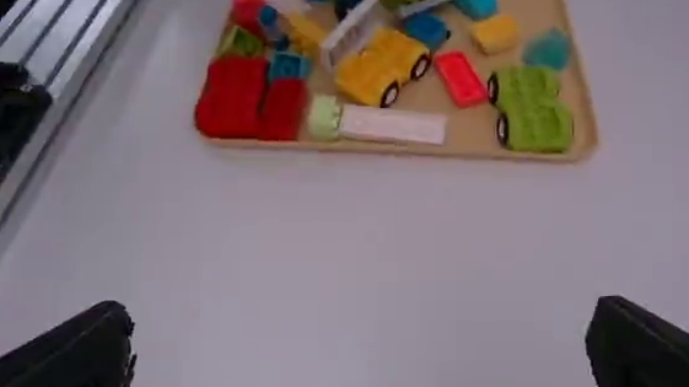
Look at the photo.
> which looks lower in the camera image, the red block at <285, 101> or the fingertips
the fingertips
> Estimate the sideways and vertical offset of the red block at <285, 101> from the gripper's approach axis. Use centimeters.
left 7.1 and down 8.3
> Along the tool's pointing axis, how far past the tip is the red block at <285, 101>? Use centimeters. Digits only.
35.4
